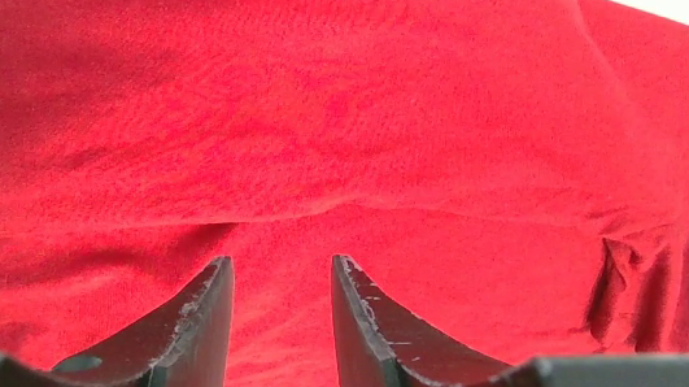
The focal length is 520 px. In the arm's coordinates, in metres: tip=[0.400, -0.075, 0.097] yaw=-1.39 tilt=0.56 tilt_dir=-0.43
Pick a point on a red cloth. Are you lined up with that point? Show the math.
Red cloth: pixel (130, 87)
Going straight down, the gripper lands at: (210, 186)
Error right in the image ≈ -0.027 m
Error up in the image ≈ 0.043 m
Image right, in the arm's axes = (cos(yaw), sin(yaw)) = (cos(-1.39), sin(-1.39)) = (0.180, -0.984)
Image up, in the arm's axes = (-sin(yaw), cos(yaw)) = (0.984, 0.180)
Move = error right · image right + error up · image up = -0.027 · (0.180, -0.984) + 0.043 · (0.984, 0.180) = (0.037, 0.034) m
Goal = tip + move = (0.400, -0.075) + (0.037, 0.034) = (0.437, -0.041) m
Distance to move = √(0.037² + 0.034²) = 0.050 m
Lined up (within 0.02 m)? 0.050 ≥ 0.02, so no
